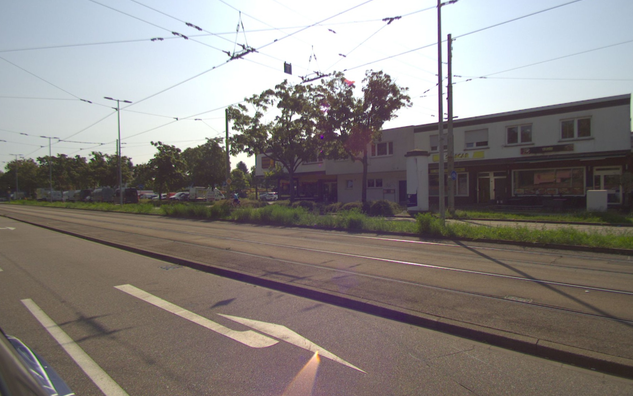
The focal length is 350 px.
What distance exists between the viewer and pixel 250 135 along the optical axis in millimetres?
28740

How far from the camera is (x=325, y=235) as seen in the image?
40.6 feet

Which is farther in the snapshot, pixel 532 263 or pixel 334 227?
pixel 334 227

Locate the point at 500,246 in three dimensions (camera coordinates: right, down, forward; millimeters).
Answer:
(4939, 1278, 9365)

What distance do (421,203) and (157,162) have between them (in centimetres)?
3716

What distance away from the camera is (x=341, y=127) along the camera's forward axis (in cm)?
2521

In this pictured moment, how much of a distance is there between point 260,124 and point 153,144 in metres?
30.5

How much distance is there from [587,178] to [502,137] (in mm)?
5998

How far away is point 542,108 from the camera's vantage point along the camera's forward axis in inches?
933

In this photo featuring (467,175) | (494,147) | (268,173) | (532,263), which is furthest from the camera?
(268,173)

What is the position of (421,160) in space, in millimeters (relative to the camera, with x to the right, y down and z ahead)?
(6797, -2343, 22498)

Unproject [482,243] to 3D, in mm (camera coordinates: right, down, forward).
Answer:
(4756, 1270, 9968)

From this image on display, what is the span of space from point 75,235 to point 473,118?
2641 cm

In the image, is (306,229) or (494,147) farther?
(494,147)

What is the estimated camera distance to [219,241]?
11.5 meters

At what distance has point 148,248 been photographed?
398 inches

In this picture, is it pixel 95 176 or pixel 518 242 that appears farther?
pixel 95 176

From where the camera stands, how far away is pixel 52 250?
1039cm

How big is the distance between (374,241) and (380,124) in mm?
17197

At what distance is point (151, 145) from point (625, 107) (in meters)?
52.4

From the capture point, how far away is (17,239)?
13.0 metres

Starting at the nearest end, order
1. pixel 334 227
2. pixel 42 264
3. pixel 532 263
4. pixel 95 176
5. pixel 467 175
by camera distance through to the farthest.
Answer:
pixel 532 263 < pixel 42 264 < pixel 334 227 < pixel 467 175 < pixel 95 176

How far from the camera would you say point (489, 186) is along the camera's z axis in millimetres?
30718
